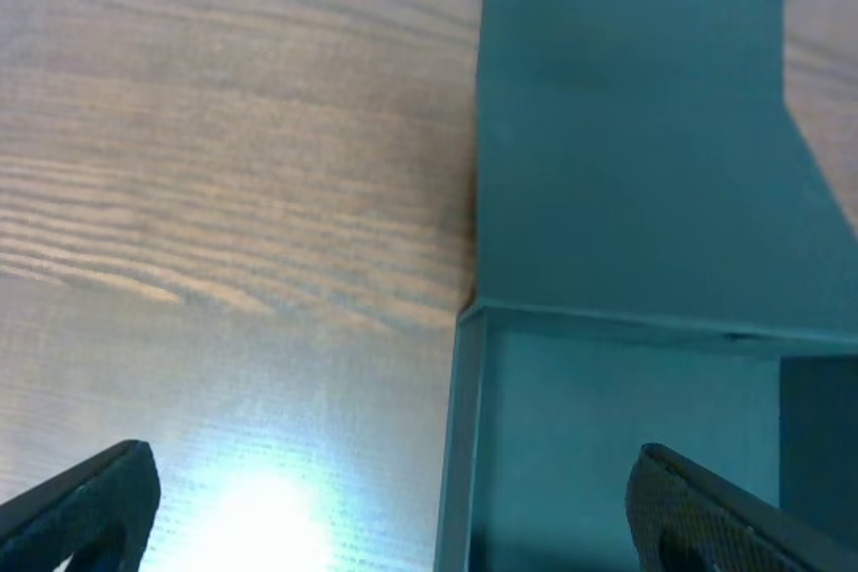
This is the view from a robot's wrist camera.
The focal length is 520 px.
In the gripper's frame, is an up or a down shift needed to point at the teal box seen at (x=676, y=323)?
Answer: Move the gripper down.
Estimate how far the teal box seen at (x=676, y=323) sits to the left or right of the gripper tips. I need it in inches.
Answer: Roughly 5.3 inches to the right.
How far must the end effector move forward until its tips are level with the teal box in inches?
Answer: 5.4 inches in the pointing direction.
